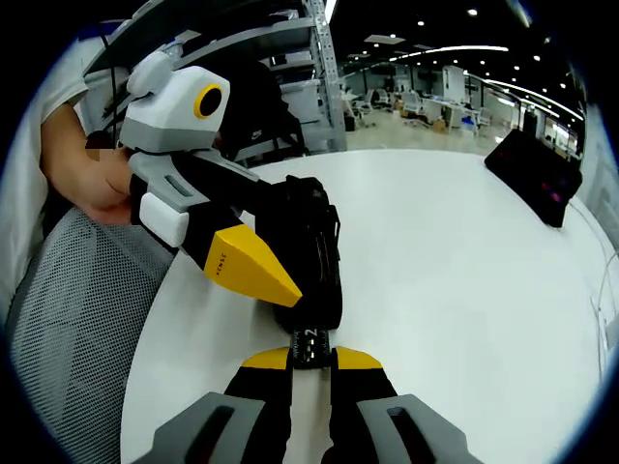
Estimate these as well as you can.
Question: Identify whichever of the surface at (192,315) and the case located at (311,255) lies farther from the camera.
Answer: The surface at (192,315)

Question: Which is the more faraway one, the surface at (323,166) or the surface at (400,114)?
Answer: The surface at (400,114)

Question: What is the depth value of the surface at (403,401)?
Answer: About 0.051 m

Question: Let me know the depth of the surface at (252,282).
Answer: About 0.097 m

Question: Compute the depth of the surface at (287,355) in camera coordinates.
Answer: About 0.093 m

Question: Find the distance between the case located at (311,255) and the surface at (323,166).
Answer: About 0.297 m

